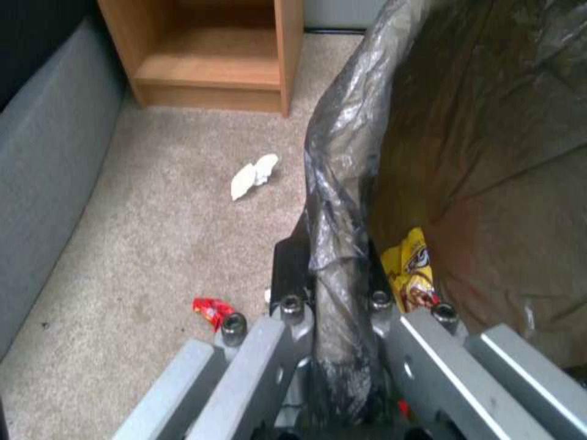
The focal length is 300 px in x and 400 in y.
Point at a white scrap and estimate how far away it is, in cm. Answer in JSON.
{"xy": [255, 175], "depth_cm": 65.2}
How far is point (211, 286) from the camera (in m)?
0.552
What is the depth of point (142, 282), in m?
0.562
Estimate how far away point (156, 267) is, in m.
0.576
